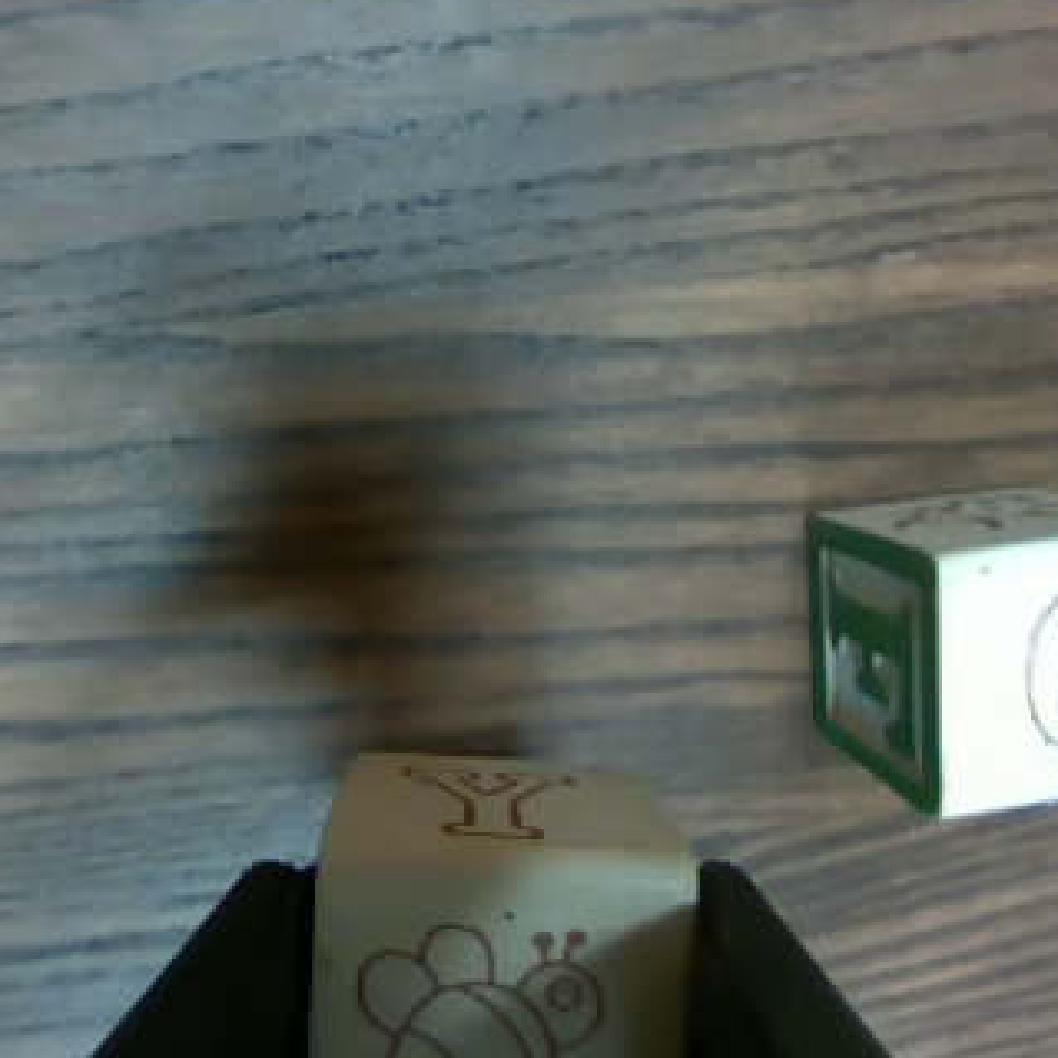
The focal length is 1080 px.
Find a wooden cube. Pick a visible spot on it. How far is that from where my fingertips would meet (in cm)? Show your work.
Where the fingertips would meet: at (455, 931), depth ≈ 9.5 cm
Wooden cube: at (505, 867), depth ≈ 8.3 cm
Ahead = object depth - fingertip depth = 8.3 - 9.5 = -1.2 cm
Right of the fingertips ≈ 0.4 cm
Down from the fingertips ≈ -0.9 cm
Distance = sqrt(ahead^2 + right^2 + down^2) = sqrt((-1.2)^2 + 0.4^2 + (-0.9)^2) = 1.6 cm
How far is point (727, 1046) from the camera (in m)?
0.078
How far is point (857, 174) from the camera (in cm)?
13.2
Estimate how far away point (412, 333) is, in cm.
12.7
